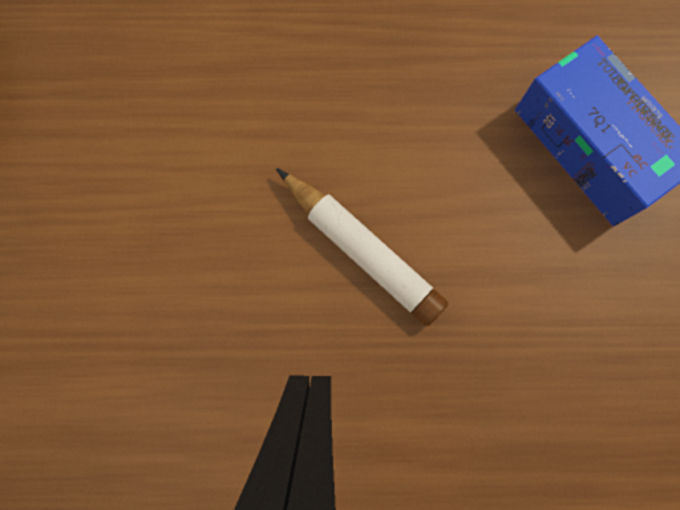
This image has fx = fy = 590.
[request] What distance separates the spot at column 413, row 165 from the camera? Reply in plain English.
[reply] The camera is 11.2 inches from the spot at column 413, row 165.
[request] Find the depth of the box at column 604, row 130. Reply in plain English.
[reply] Close to 10.0 inches.
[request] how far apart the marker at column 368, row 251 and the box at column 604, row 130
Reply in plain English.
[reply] Estimated: 4.5 inches.
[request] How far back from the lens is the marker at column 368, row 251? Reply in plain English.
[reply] Roughly 10.3 inches.
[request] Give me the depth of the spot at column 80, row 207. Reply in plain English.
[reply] Somewhere near 11.1 inches.
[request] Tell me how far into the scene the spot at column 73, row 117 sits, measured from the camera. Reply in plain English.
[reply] The depth is 11.5 inches.
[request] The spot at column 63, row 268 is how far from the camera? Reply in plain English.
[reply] It's 10.8 inches away.
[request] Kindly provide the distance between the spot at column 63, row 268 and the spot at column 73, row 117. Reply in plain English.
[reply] Around 3.0 inches, point to point.
